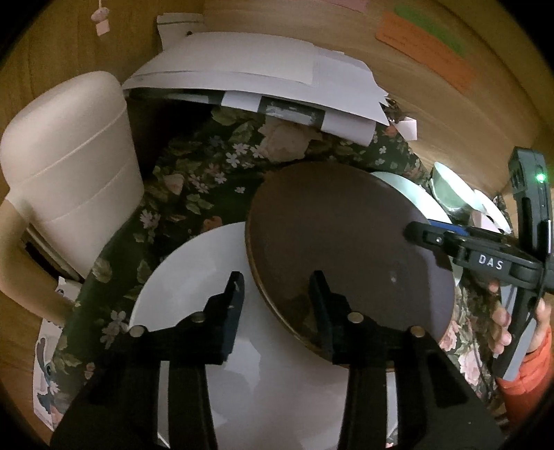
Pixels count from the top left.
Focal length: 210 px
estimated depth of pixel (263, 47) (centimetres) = 14.4
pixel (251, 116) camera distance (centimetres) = 17.1
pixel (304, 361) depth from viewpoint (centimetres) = 12.2
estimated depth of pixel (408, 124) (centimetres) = 23.8
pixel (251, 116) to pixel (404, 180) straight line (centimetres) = 24.0
